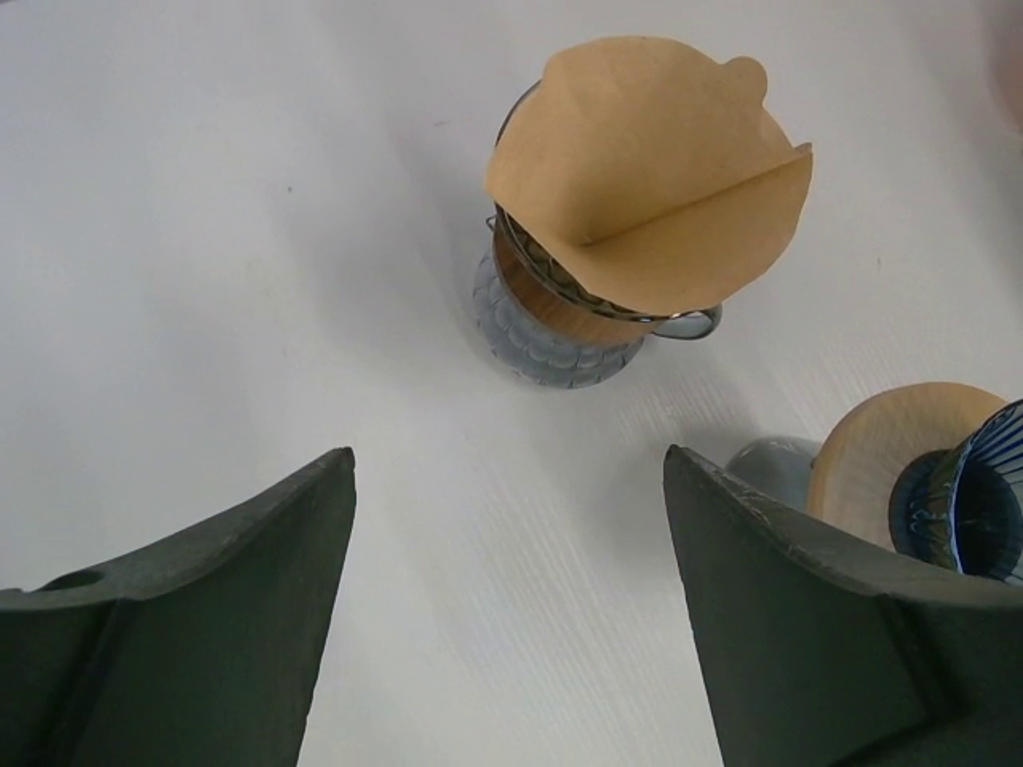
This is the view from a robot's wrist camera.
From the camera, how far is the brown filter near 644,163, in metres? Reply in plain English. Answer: From the viewpoint of this photo, the brown filter near 644,163 is 0.258 metres away.
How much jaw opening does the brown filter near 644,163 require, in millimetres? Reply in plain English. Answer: The brown filter near 644,163 measures 106 millimetres across.
